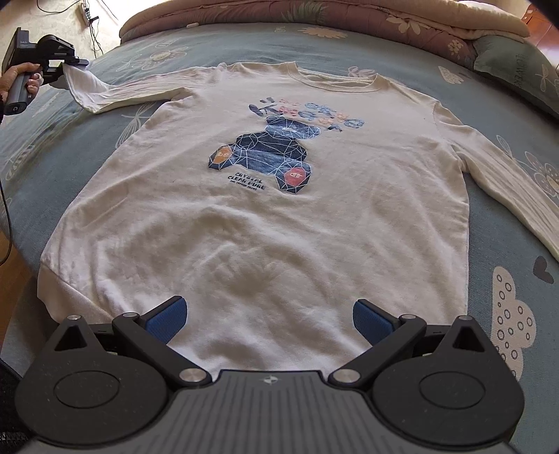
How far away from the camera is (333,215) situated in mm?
215

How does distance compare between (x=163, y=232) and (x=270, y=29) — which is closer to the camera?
(x=163, y=232)

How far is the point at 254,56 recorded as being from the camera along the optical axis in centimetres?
45.4

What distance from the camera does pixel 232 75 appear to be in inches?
15.52

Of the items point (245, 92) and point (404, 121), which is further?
point (245, 92)

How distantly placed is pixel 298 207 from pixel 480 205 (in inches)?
8.10

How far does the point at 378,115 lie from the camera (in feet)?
0.980

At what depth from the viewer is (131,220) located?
0.738 ft

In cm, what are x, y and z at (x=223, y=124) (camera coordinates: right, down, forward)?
(-5.9, -14.4, 29.8)

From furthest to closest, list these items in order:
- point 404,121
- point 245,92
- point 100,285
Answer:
point 245,92
point 404,121
point 100,285

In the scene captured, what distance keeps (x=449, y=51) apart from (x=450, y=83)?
33.5 cm

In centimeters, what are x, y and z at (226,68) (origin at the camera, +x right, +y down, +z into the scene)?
(-8.2, -32.5, 41.2)

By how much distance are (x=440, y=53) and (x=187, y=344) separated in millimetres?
993

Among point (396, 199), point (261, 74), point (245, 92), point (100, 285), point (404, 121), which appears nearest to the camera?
point (100, 285)

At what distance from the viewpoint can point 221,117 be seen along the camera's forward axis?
310 mm

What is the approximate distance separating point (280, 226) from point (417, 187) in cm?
14.6

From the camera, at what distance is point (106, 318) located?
0.561 feet

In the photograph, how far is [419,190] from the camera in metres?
0.224

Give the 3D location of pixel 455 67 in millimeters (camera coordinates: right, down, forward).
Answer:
(550, -512, 493)

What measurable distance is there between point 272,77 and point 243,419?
462 millimetres

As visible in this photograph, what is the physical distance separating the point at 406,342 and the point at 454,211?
0.200 m

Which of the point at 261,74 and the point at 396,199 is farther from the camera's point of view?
the point at 261,74

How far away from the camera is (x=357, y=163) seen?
9.66 inches
